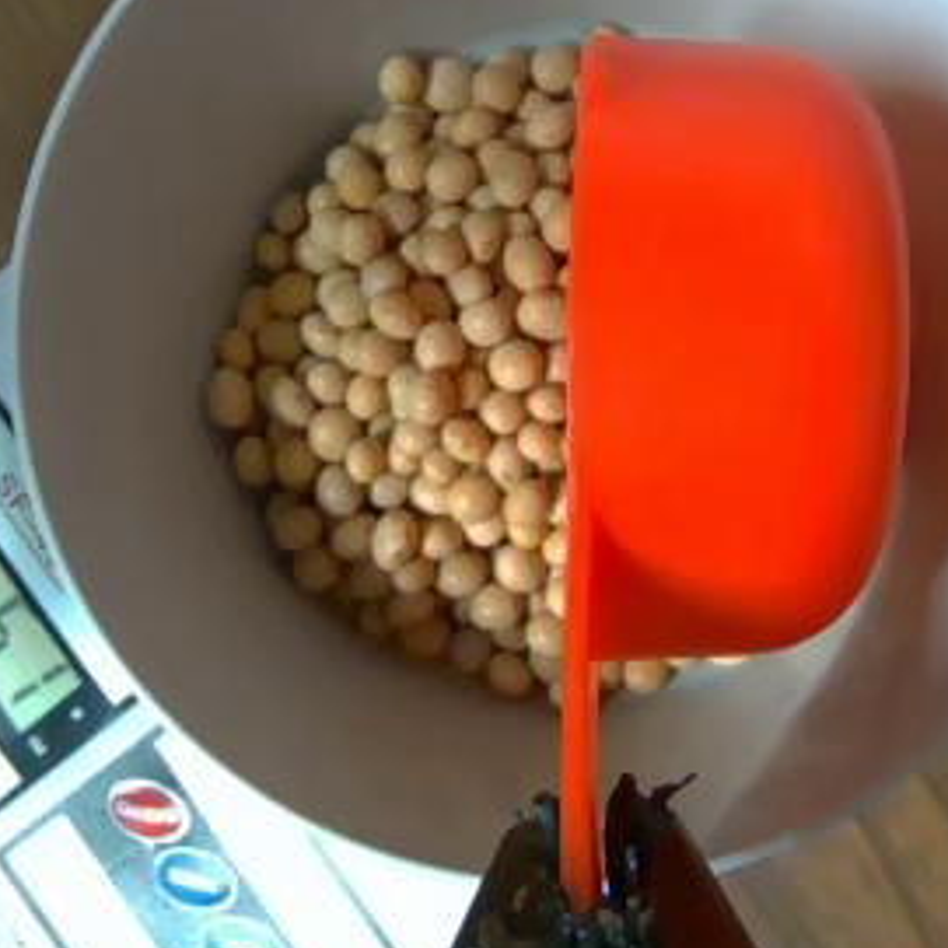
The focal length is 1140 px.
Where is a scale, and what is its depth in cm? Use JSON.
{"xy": [236, 939], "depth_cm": 19.5}
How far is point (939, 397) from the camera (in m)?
0.142
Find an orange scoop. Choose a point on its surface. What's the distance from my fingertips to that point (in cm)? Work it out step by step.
Where the fingertips would meet: pixel (560, 918), depth ≈ 9.5 cm
Orange scoop: pixel (739, 239), depth ≈ 10.3 cm
Ahead = object depth − fingertip depth = 10.3 − 9.5 = 0.8 cm
Right of the fingertips ≈ 1.6 cm
Down from the fingertips ≈ -5.8 cm
Total distance = √(ahead² + right² + down²) = √(0.8² + 1.6² + (-5.8)²) = 6.1 cm
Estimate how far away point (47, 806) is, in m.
0.200
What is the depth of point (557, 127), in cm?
14.7
